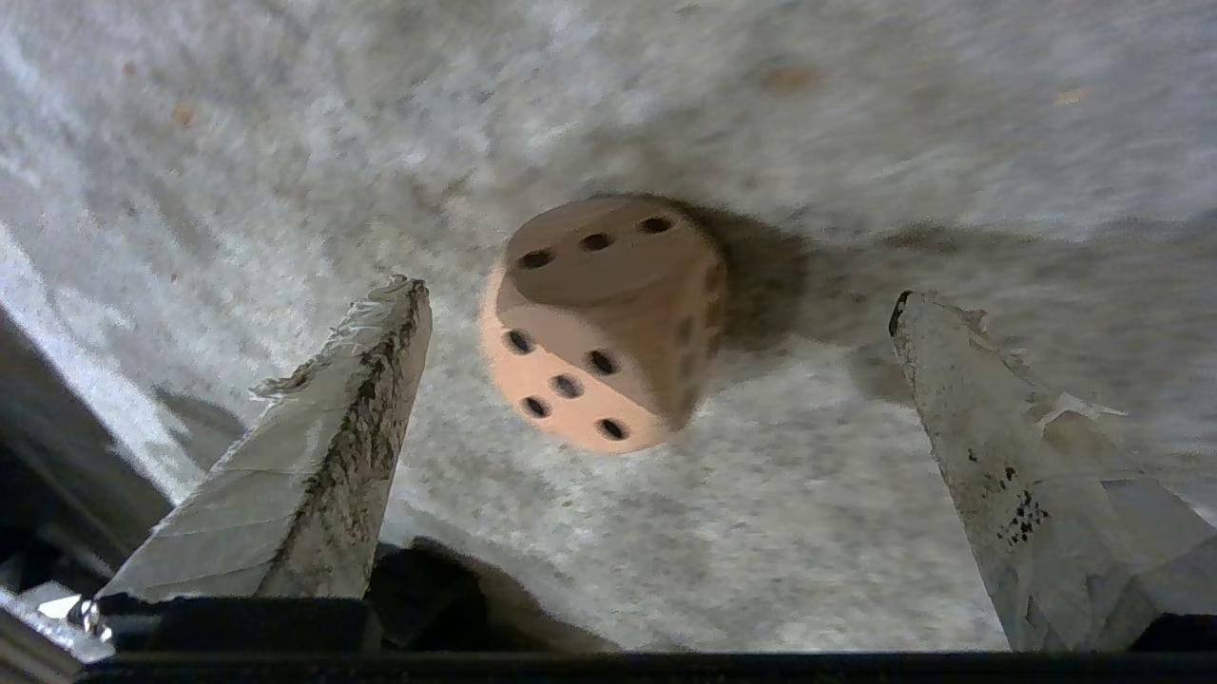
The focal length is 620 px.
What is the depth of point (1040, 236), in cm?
12.9
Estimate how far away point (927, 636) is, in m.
0.236
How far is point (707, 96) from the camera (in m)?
0.139
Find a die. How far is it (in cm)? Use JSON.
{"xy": [606, 283], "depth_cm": 13.5}
